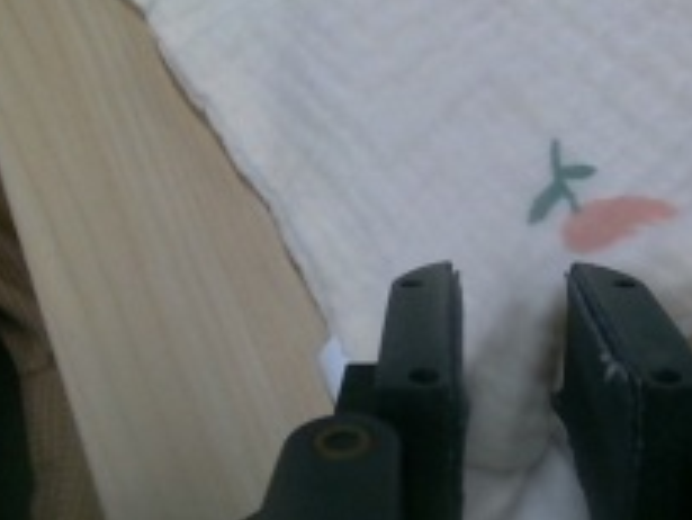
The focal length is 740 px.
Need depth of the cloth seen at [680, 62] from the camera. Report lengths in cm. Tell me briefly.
The depth is 13.2 cm.
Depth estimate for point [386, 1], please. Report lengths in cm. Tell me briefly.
16.1 cm from the camera.
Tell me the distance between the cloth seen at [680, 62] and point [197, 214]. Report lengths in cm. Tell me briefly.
About 9.8 cm apart.
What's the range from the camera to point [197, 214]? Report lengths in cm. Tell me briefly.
The camera is 15.1 cm from point [197, 214].
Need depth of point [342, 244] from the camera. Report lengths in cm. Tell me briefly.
13.3 cm from the camera.
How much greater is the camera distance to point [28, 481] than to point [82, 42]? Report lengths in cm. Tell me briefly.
The gap is 4.5 cm.
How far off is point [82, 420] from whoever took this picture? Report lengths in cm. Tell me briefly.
Roughly 13.7 cm from the viewpoint.
